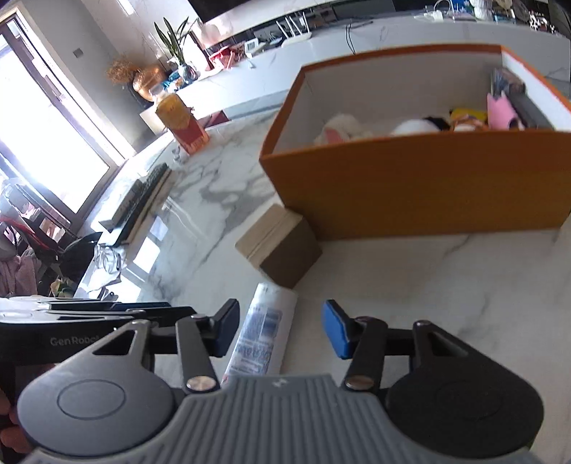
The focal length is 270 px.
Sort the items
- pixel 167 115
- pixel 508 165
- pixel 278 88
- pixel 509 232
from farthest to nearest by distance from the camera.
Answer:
pixel 278 88 > pixel 167 115 > pixel 509 232 > pixel 508 165

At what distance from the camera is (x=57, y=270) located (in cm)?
111.0

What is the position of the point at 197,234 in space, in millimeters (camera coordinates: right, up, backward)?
(-130, -4, -383)

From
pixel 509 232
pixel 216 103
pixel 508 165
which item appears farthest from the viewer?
pixel 216 103

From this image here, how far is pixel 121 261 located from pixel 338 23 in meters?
1.775

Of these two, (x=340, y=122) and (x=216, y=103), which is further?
(x=216, y=103)

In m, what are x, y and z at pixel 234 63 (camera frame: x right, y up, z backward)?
(-0.350, 1.174, -1.598)

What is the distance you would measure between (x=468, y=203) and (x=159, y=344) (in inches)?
9.18

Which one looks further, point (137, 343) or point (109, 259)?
point (109, 259)

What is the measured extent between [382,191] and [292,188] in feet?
0.246

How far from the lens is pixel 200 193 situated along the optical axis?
451 millimetres

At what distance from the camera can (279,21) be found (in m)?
1.424

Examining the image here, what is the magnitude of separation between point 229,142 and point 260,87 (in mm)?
1414

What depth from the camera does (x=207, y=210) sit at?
411mm

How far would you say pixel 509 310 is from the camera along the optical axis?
0.161m

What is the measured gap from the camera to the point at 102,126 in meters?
2.048

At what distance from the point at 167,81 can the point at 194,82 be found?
1.224 feet

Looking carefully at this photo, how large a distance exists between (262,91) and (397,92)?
1.632m

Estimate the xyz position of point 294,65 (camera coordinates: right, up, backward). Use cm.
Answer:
(6.3, 105.4, -148.5)

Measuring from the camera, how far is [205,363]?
0.063m

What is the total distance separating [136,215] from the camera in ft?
1.590

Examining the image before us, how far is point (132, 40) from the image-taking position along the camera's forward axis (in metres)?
1.698

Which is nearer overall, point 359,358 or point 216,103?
point 359,358
